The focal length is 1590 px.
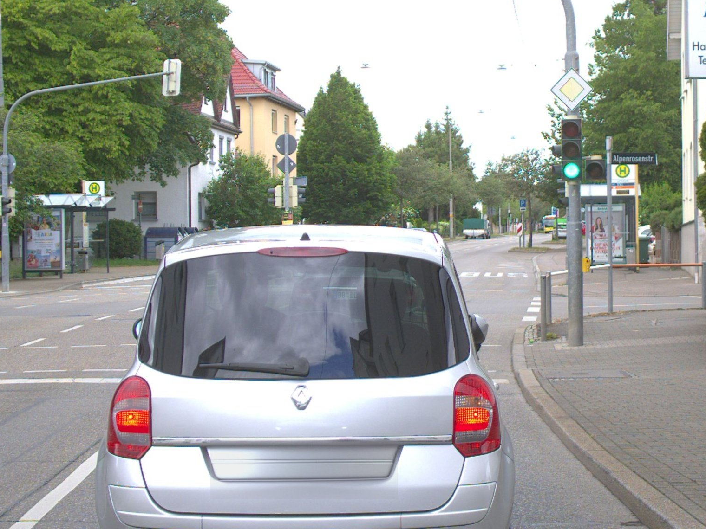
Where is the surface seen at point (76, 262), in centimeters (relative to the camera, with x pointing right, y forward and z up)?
(-915, 5286, 7)

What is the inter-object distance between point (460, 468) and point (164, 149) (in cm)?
6328

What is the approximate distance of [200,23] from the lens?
69152 mm

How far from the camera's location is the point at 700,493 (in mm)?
8859

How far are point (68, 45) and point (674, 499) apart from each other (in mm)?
55413

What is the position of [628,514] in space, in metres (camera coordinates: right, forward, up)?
(1.53, 8.85, -1.39)

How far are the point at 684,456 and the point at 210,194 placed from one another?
229 ft

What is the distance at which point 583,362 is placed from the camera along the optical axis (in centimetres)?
1860

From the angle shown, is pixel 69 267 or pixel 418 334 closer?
pixel 418 334

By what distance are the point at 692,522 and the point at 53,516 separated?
3425mm

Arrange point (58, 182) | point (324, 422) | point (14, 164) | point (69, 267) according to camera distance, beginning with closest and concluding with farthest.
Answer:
point (324, 422)
point (14, 164)
point (69, 267)
point (58, 182)

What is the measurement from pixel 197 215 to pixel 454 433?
73.0 metres

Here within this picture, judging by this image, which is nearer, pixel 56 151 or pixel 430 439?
pixel 430 439

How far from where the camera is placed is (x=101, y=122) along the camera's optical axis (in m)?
60.9

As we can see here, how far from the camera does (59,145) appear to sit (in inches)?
2020

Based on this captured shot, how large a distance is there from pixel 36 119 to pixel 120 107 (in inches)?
345

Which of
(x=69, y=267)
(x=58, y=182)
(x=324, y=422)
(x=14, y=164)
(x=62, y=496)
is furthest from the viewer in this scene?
(x=58, y=182)

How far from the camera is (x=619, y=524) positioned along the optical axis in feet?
28.2

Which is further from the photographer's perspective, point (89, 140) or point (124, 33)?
point (124, 33)

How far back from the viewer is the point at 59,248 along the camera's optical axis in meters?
52.9

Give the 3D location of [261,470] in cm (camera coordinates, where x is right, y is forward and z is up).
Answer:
(-34, 586, -75)

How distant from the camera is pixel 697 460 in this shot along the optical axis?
10276 mm

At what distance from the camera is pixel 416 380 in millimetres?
5988
